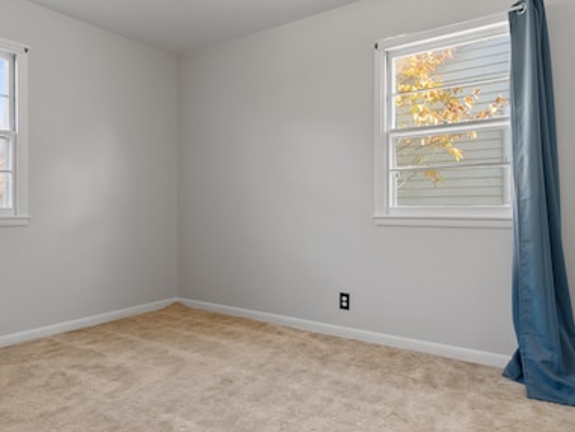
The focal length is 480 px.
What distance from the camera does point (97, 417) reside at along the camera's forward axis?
2227 mm

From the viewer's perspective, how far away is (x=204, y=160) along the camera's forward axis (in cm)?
460

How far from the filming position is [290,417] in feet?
7.62

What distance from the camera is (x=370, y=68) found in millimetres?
3626

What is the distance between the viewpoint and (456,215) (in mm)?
3303

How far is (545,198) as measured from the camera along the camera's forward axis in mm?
2771

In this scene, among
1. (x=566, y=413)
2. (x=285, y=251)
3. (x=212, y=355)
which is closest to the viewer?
(x=566, y=413)

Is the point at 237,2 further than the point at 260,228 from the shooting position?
No

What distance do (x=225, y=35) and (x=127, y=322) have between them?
8.86 ft

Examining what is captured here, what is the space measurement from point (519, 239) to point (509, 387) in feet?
2.72

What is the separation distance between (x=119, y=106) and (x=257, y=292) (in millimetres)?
2081

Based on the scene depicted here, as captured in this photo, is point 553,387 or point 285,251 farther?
point 285,251

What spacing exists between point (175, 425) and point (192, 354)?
107 cm

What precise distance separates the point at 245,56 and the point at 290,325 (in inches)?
95.1

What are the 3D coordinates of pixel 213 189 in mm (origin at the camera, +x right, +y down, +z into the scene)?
(-724, -255, 4542)

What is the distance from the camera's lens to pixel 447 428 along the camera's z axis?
2.28 meters

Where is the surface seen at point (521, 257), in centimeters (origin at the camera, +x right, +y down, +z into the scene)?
(128, 23, 278)

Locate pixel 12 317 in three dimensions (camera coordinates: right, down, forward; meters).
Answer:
(-2.03, 0.75, 3.34)

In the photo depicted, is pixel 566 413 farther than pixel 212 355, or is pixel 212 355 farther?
pixel 212 355

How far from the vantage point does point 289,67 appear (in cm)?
404

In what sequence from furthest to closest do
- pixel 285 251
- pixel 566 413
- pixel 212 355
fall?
pixel 285 251 → pixel 212 355 → pixel 566 413

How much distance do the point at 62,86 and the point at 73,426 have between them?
2677 mm

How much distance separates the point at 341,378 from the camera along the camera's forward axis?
9.44 ft
